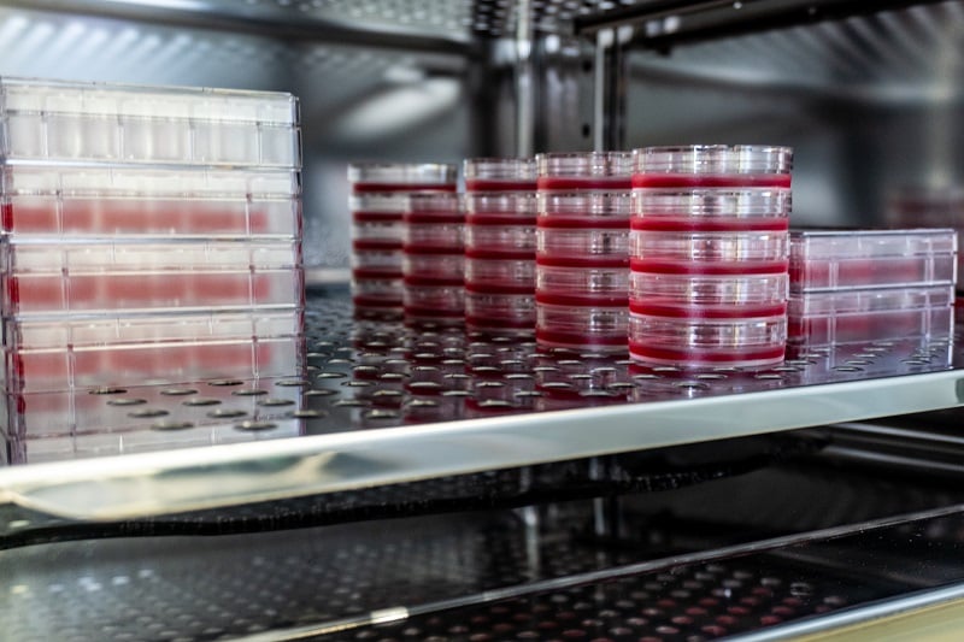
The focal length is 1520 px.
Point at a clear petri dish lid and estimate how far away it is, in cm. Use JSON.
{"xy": [713, 159], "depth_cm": 54.8}
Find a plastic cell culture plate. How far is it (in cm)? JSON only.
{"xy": [871, 314], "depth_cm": 61.6}
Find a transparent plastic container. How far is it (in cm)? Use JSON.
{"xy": [871, 258], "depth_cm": 61.2}
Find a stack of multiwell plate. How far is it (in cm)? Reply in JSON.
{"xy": [871, 286], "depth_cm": 61.3}
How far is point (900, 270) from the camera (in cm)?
62.0
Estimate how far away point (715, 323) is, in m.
0.55
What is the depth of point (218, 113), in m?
0.55
